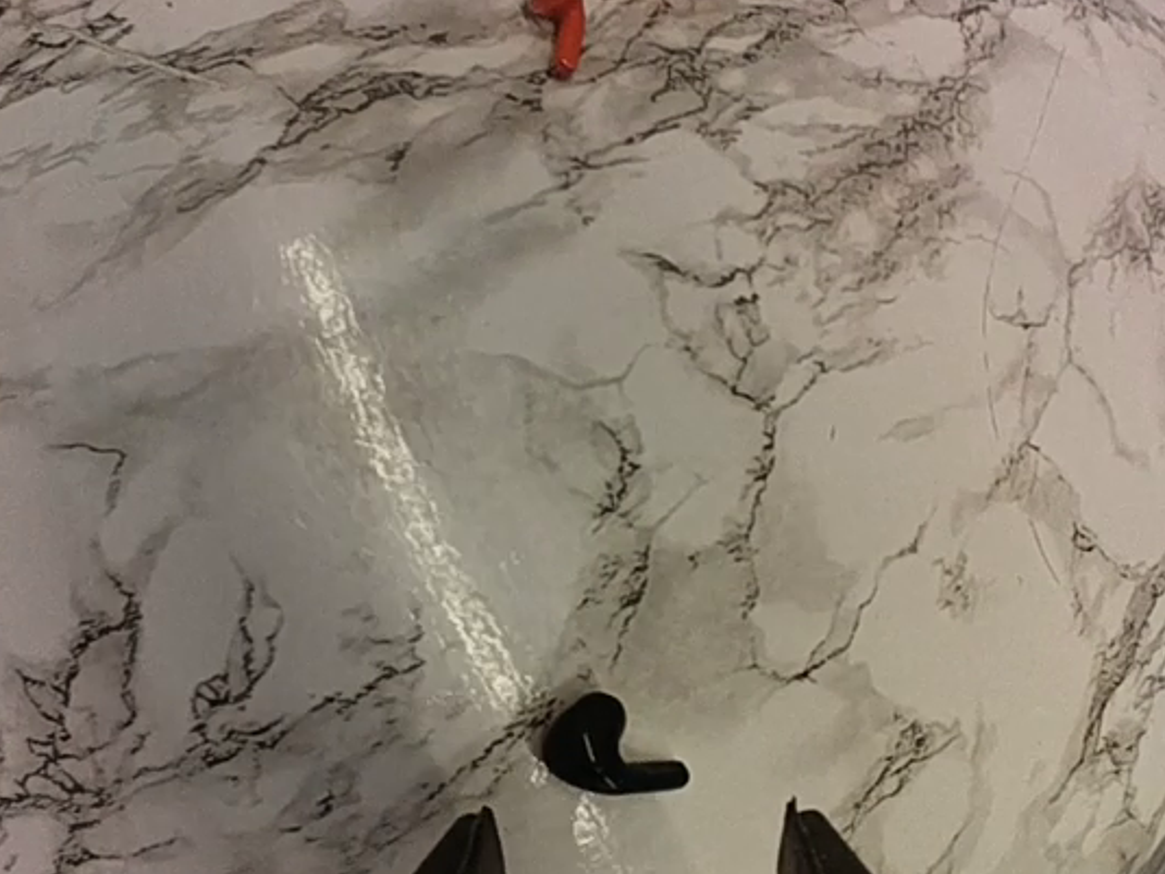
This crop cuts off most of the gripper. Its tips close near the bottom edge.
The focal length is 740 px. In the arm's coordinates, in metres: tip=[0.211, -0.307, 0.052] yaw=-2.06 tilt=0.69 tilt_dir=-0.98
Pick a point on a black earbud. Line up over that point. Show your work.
Black earbud: at (584, 735)
Where the gripper would land: (559, 777)
Offset right in the picture ≈ 0.005 m
Offset up in the picture ≈ 0.008 m
Picture right, in the arm's axes = (cos(yaw), sin(yaw)) = (cos(-2.06), sin(-2.06)) = (-0.470, -0.883)
Picture up, in the arm's axes = (-sin(yaw), cos(yaw)) = (0.883, -0.470)
Move = offset right * picture right + offset up * picture up = 0.005 * (-0.470, -0.883) + 0.008 * (0.883, -0.470) = (0.005, -0.008) m
Target = tip + move = (0.211, -0.307) + (0.005, -0.008) = (0.216, -0.315) m
Distance to move = sqrt(0.005^2 + (-0.008)^2) = 0.009 m
Lined up to begin with (within 0.02 m)? 0.009 < 0.02, so yes
